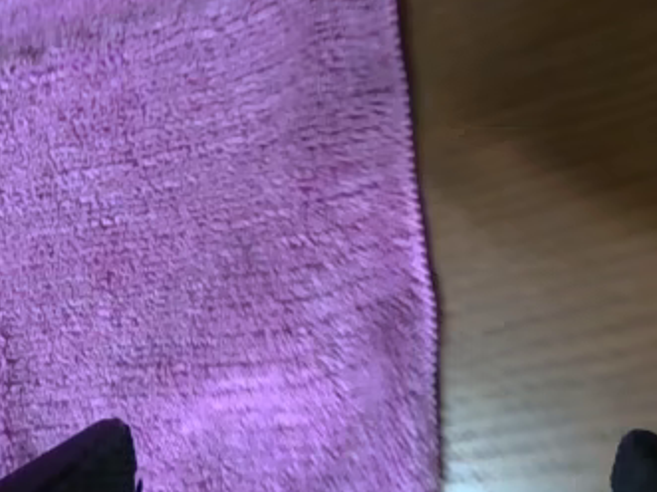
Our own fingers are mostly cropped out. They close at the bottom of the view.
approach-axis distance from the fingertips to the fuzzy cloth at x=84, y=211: 9.8 cm
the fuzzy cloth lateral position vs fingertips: left by 8.2 cm
